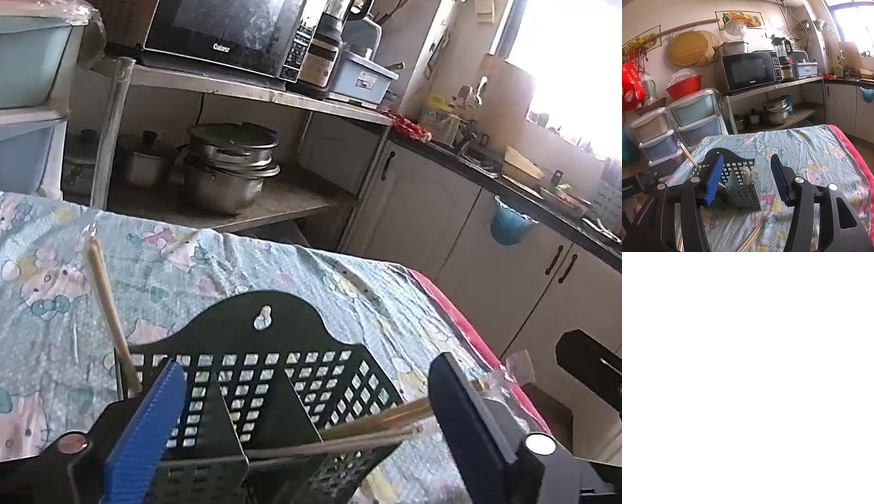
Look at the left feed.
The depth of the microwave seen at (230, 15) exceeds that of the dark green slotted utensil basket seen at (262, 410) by 40 cm.
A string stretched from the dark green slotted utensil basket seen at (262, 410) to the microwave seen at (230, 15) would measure 71 cm.
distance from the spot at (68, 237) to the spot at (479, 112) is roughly 182 cm
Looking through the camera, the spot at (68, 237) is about 46 cm away.
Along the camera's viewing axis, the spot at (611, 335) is 120 cm out.
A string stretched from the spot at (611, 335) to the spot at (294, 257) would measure 134 cm.
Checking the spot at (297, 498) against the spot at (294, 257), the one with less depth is the spot at (297, 498).
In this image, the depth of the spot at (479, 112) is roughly 173 cm.
